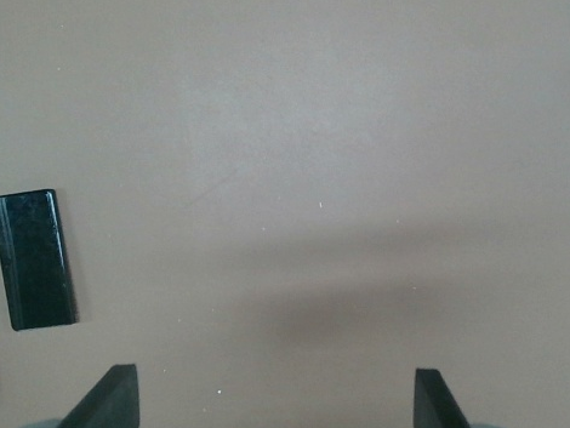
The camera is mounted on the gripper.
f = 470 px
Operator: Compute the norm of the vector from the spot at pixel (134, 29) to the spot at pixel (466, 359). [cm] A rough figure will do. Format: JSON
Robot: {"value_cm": 53}
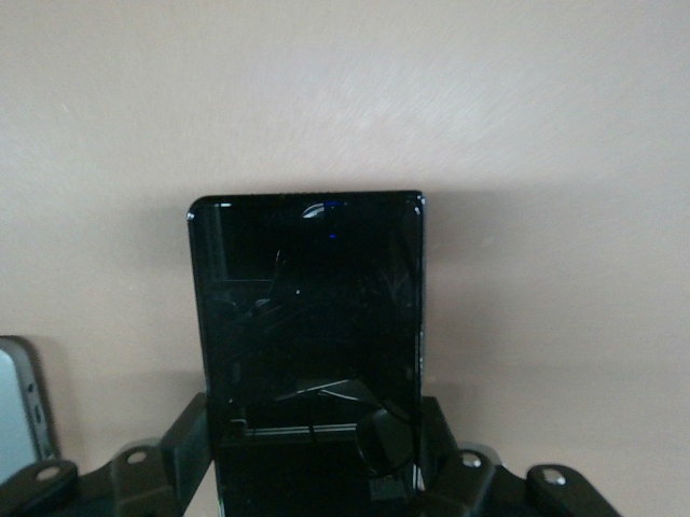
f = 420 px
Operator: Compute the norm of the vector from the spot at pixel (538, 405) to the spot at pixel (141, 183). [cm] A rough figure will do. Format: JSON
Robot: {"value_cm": 17}
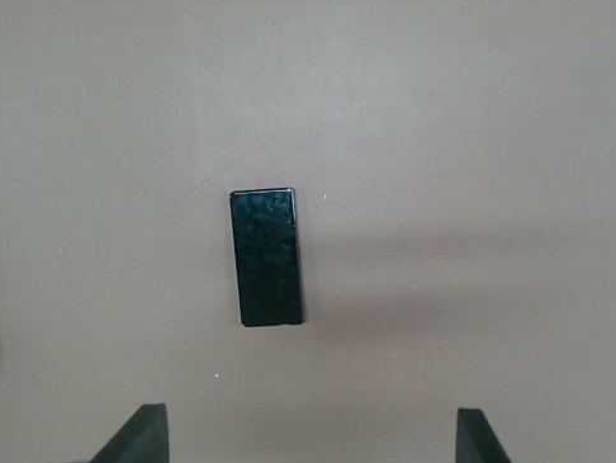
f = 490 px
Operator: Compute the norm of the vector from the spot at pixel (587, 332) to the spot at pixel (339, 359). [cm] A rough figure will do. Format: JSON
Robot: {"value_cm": 29}
